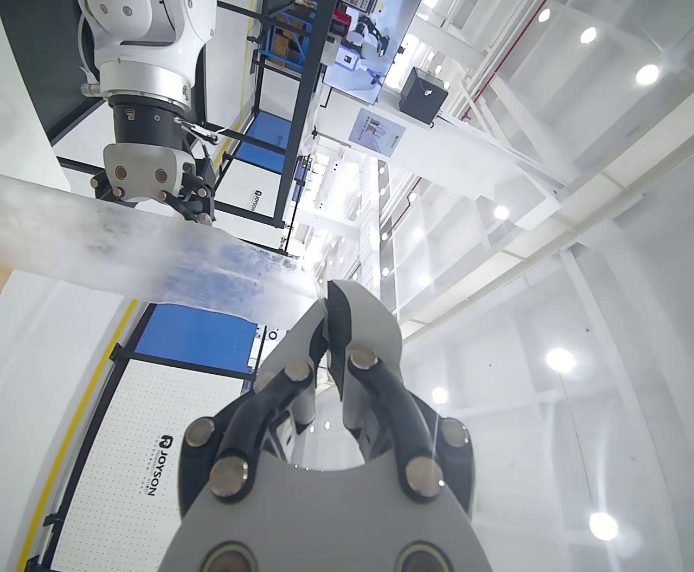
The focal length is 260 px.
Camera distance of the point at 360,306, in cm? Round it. Approximately 11 cm.
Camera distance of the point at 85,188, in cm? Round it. Approximately 125 cm.
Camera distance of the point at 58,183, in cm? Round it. Approximately 50 cm.
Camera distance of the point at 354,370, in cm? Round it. Approximately 8 cm.
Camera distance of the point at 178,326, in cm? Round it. Approximately 210 cm.
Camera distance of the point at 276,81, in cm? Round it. Approximately 354 cm.
